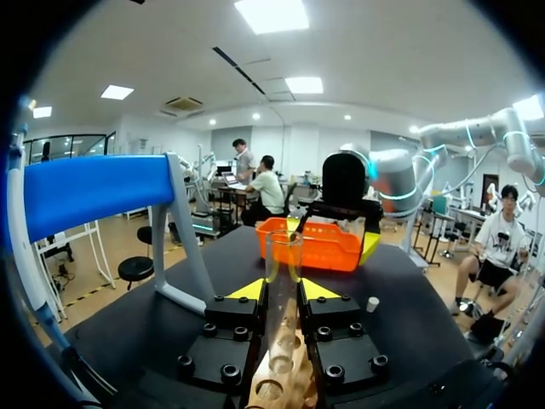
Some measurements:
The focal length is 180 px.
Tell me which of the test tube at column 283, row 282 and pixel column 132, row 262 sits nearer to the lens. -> The test tube at column 283, row 282.
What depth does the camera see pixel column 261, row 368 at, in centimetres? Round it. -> Roughly 11 cm.
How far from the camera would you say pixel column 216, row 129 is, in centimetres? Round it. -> Roughly 554 cm.
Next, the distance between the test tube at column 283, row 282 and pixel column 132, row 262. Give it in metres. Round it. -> Roughly 1.44 m.
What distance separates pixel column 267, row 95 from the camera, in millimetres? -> Roughly 3167 mm.
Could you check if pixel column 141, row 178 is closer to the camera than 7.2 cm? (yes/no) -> No.
